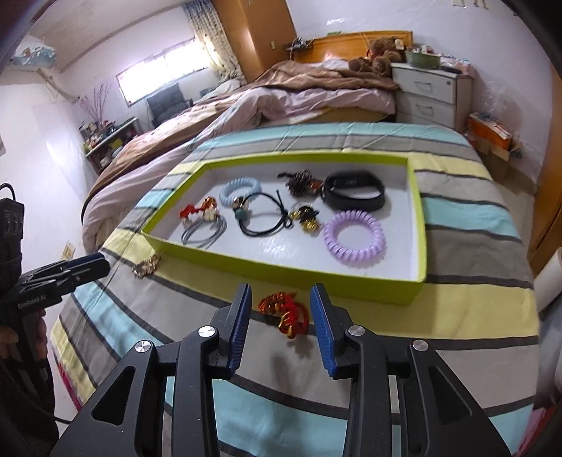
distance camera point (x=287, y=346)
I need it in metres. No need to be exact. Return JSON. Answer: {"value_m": 0.13}
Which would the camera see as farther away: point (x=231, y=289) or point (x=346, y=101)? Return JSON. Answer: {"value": "point (x=346, y=101)"}
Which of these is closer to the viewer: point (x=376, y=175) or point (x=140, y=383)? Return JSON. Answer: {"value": "point (x=140, y=383)"}
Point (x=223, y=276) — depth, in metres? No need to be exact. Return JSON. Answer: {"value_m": 0.19}
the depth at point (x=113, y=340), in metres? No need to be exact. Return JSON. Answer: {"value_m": 0.16}
